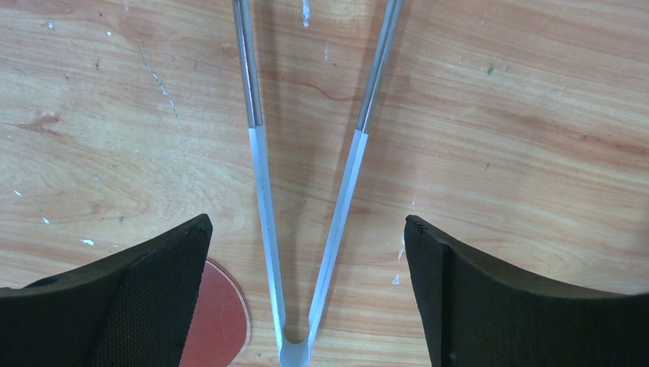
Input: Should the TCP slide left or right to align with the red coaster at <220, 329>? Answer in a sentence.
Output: The red coaster at <220, 329> lies to the gripper's left.
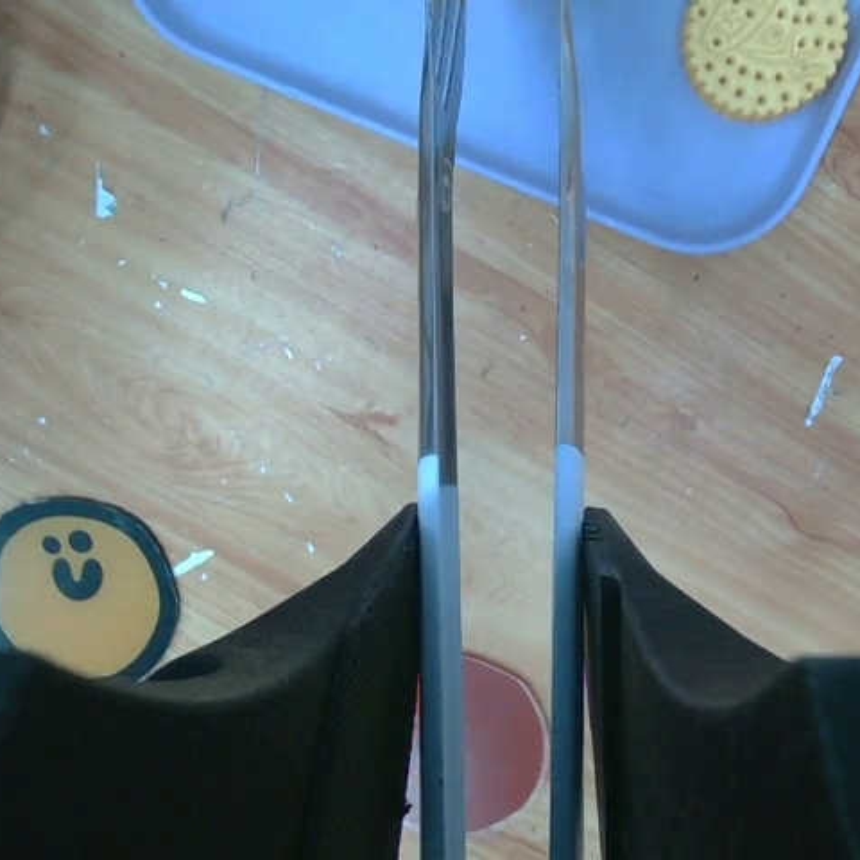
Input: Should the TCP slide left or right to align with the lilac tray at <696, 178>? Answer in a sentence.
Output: The lilac tray at <696, 178> lies to the gripper's right.
